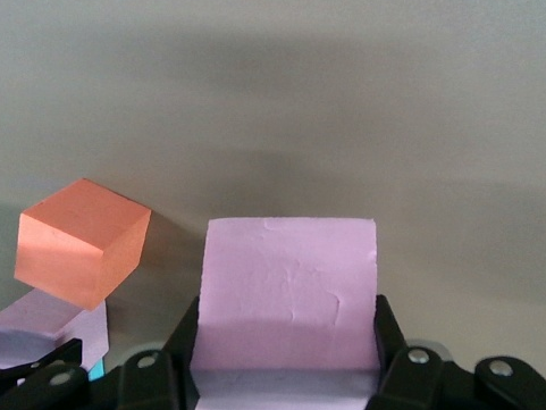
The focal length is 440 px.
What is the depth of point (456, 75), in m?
0.26
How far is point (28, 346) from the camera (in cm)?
31.5
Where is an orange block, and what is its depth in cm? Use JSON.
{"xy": [82, 236], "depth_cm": 28.6}
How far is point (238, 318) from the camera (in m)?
0.13
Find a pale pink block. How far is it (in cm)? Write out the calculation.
Position in the image: (288, 295)
Edges: (200, 294), (375, 293)
Apparent size = √((375 - 200)² + (294 - 293)²) = 175 px
Real size ≈ 5.5 cm
Distance = focal length · real size / apparent size = 440 · 5.5 / 175 = 13.8 cm
